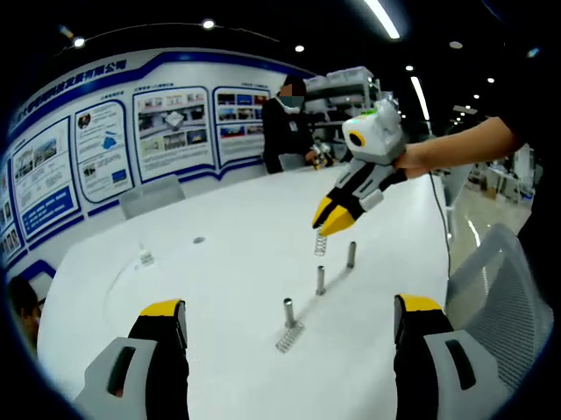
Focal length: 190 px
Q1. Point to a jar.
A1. not in frame

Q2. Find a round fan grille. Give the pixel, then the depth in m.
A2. not in view

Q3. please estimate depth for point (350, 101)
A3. 3.027 meters

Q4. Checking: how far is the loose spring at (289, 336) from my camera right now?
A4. 0.225 meters

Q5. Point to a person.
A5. (289, 122)

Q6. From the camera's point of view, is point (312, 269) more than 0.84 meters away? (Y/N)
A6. N

